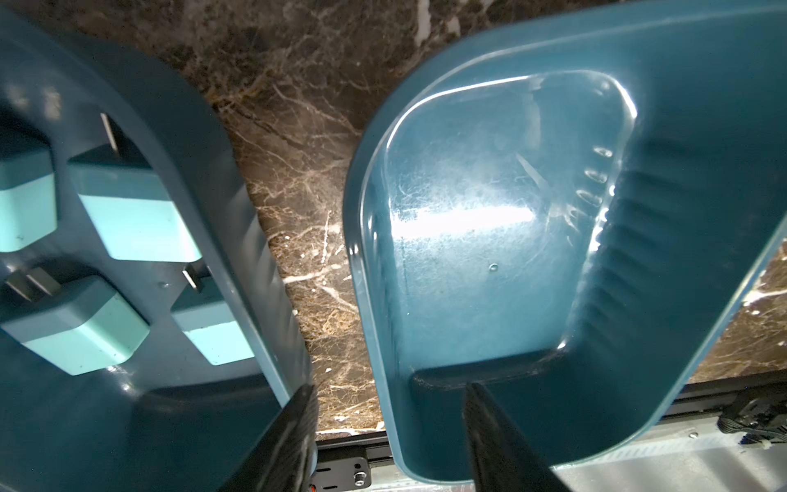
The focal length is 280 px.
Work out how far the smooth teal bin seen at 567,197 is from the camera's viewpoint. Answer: That's 0.162 metres.
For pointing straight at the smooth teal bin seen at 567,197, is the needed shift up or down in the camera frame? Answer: Direction: up.
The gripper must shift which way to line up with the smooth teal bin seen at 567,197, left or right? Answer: The smooth teal bin seen at 567,197? right.
